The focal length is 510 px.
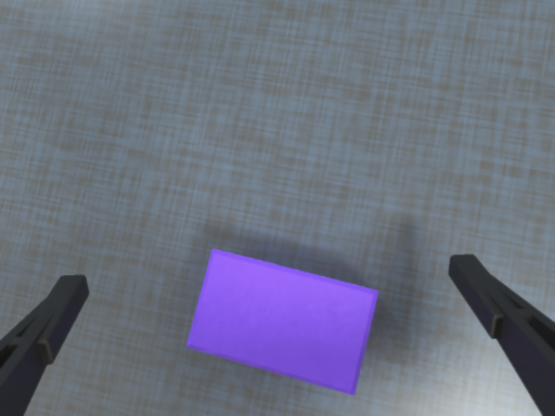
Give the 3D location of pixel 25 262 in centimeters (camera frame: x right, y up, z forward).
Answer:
(-9.7, -2.1, 19.6)

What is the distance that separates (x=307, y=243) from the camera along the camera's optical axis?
18.4cm

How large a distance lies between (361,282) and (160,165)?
8.7cm

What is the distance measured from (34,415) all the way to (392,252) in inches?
5.66

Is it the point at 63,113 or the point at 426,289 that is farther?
the point at 63,113

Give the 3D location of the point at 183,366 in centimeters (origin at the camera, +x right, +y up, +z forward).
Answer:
(-3.4, -5.7, 18.3)

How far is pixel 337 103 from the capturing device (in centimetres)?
19.0

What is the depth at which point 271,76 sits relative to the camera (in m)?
0.194

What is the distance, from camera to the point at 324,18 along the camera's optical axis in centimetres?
19.5

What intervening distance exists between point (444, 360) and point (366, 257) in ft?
0.141

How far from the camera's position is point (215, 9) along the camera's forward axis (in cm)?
20.1

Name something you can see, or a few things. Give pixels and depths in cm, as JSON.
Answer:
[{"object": "block", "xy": [283, 321], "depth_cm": 14.9}]

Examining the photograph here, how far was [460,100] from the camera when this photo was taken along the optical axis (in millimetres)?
184

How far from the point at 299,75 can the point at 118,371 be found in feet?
0.421

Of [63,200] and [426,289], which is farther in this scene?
[63,200]

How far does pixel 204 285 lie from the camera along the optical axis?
0.154 metres

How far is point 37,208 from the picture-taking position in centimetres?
19.9
